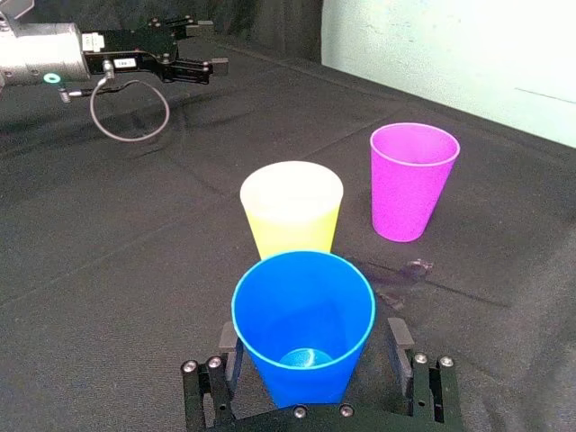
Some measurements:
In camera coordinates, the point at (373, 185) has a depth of 278 millimetres.
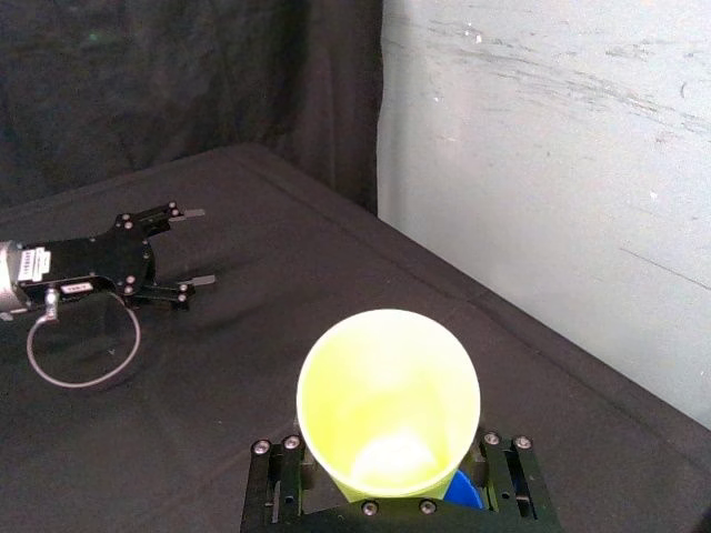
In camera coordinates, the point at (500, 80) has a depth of 669 millimetres.
